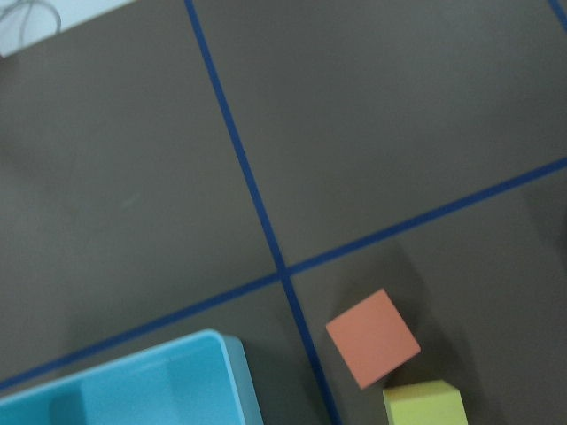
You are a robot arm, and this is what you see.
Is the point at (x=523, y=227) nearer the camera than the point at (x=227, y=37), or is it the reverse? That's the point at (x=523, y=227).
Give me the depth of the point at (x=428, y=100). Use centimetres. 48.6 cm, roughly.
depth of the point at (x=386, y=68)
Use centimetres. Roughly 50.1 cm.
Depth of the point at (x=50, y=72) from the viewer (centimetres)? Depth: 55.6 cm.
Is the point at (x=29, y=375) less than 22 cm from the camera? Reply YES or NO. NO
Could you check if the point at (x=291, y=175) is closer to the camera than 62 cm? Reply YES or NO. YES
